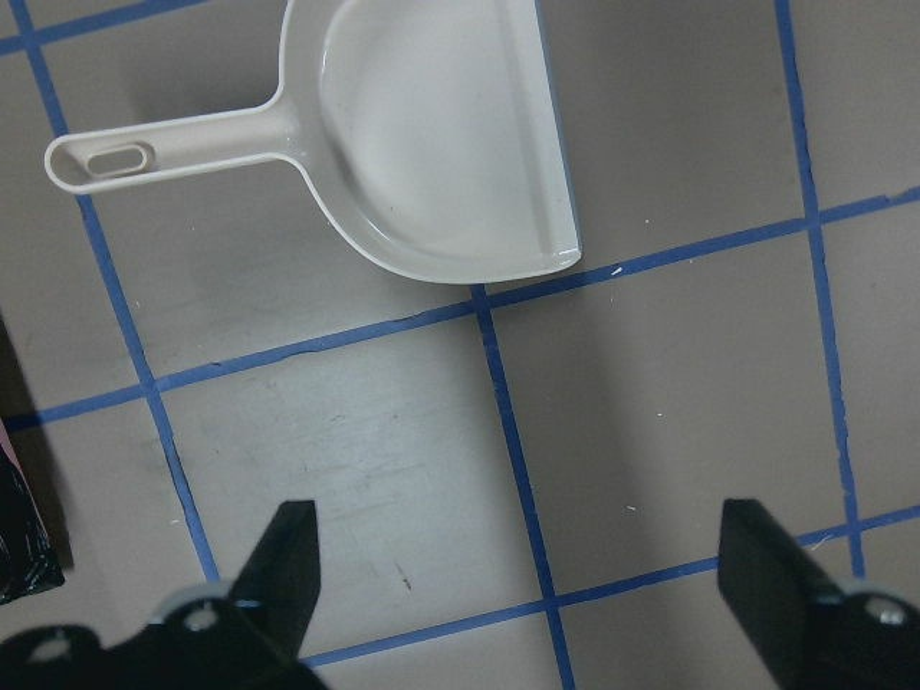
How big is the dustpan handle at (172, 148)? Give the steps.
Actual size ≈ 12.6 cm
Edges: (47, 169), (292, 129)
Size in the image = √((292 - 47)² + (169 - 129)²) = 248 px
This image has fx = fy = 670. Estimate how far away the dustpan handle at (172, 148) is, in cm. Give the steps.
Distance from the camera = focal length × actual size / size in the image = 670 × 12.6 / 248 = 34.0 cm
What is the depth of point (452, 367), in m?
0.473
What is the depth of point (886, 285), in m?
0.478
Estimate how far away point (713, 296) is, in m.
0.473
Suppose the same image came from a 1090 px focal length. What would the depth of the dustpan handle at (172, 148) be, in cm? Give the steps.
Distance from the camera = focal length × actual size / size in the image = 1090 × 12.6 / 248 = 55.4 cm
